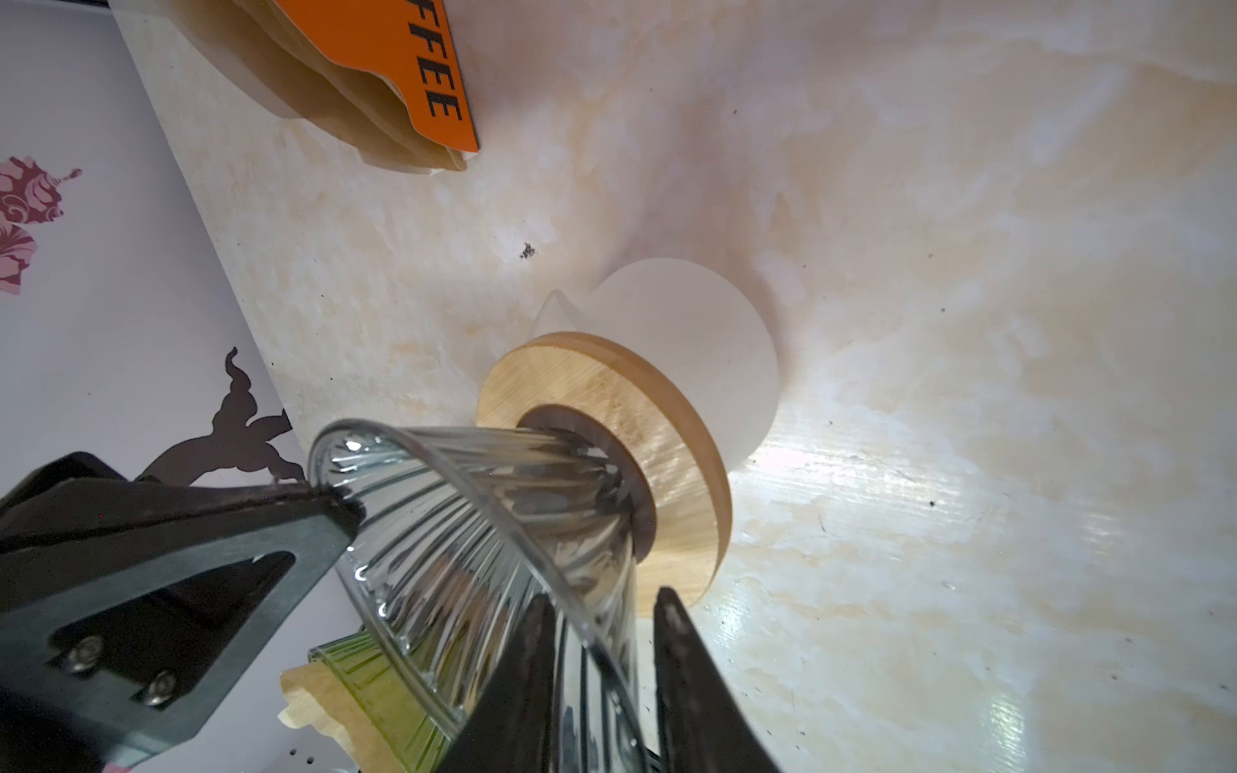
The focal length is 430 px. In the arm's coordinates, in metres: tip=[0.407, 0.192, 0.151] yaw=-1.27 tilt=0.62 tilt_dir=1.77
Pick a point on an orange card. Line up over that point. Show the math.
Orange card: at (382, 60)
Where the gripper would land: (613, 591)
Error right in the picture ≈ -0.175 m
Error up in the picture ≈ 0.124 m
Picture right, in the arm's axes = (cos(yaw), sin(yaw)) = (cos(-1.27), sin(-1.27)) = (0.296, -0.955)
Picture up, in the arm's axes = (-sin(yaw), cos(yaw)) = (0.955, 0.296)
Move = error right × picture right + error up × picture up = -0.175 × (0.296, -0.955) + 0.124 × (0.955, 0.296) = (0.067, 0.204) m
Target = tip + move = (0.407, 0.192) + (0.067, 0.204) = (0.474, 0.396) m
Length of the move = √(0.067² + 0.204²) = 0.215 m
Lined up already (within 0.02 m)? 0.215 ≥ 0.02, so no
